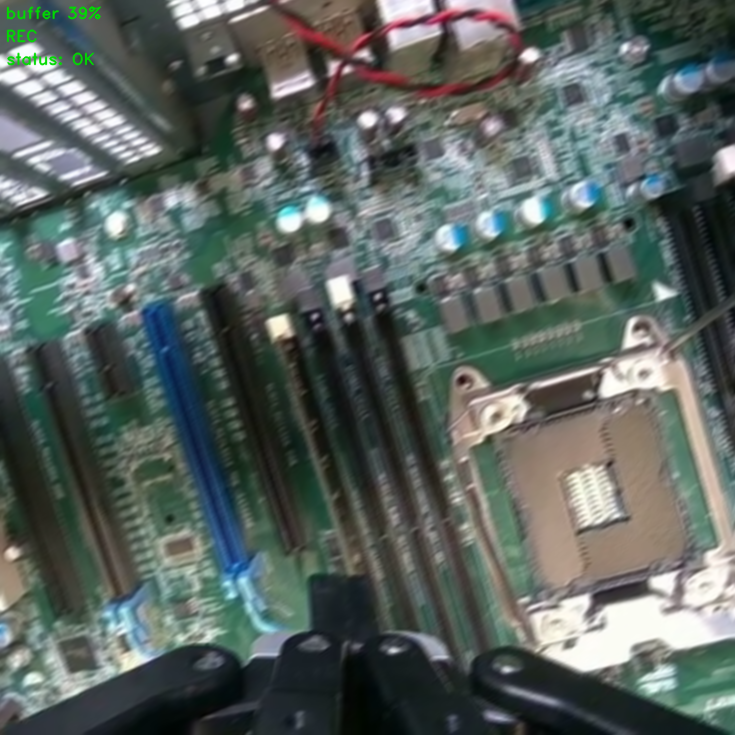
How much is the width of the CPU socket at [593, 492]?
7.8 cm
